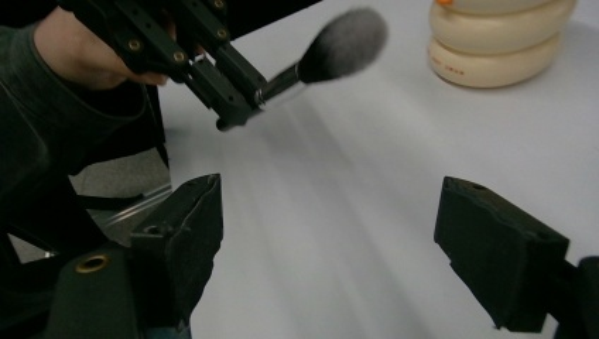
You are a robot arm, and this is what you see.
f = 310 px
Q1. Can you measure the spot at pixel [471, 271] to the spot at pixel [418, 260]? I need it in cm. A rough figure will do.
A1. 12 centimetres

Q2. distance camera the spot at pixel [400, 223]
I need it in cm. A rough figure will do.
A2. 21 centimetres

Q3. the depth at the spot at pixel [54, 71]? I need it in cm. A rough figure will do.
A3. 22 centimetres

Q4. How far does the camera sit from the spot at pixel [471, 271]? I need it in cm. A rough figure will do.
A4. 8 centimetres

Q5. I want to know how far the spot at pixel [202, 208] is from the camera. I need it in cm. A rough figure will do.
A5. 8 centimetres

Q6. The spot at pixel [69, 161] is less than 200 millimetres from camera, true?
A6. no

